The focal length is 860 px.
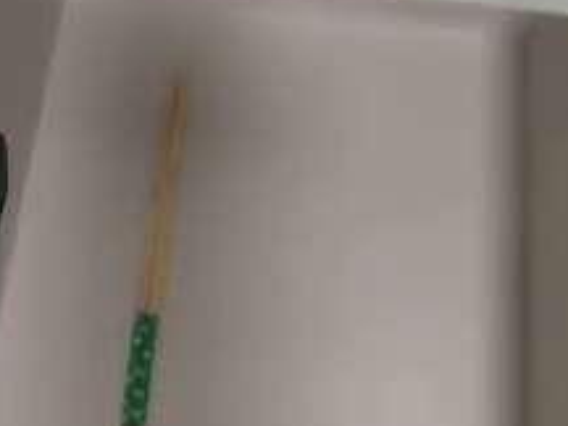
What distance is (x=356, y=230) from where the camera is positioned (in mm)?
545

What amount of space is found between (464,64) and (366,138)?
3.05 inches

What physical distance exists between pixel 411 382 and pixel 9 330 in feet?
0.80

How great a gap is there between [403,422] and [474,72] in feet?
0.73

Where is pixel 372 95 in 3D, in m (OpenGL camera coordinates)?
(0.056, 0.075, -0.547)

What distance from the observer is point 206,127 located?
1.819 feet

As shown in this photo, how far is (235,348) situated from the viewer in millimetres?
528

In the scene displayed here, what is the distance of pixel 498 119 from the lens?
0.56m

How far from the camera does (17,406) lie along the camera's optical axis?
1.667 feet

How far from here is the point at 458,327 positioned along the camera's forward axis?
534 millimetres

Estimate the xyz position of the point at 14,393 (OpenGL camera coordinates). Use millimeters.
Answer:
(-160, -106, -509)

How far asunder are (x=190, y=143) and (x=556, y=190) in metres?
0.23

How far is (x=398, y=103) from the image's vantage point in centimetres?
54.8

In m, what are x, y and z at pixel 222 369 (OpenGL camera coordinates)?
(-0.038, -0.095, -0.525)

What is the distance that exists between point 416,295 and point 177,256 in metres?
0.15

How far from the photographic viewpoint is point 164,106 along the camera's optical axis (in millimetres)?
554

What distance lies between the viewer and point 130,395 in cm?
51.4
